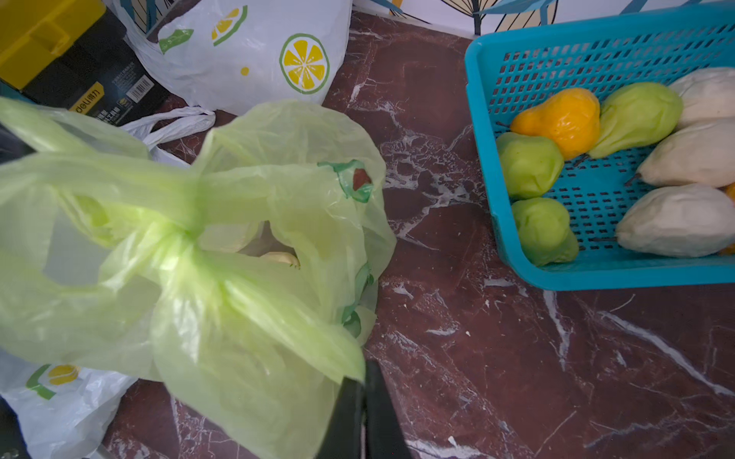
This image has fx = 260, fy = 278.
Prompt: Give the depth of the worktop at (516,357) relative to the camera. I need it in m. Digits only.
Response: 0.285

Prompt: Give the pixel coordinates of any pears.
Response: (528,165)

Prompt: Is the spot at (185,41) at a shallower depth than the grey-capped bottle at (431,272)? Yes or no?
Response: Not in view.

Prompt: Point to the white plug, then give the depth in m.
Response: Not in view.

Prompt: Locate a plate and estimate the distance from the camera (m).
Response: Not found.

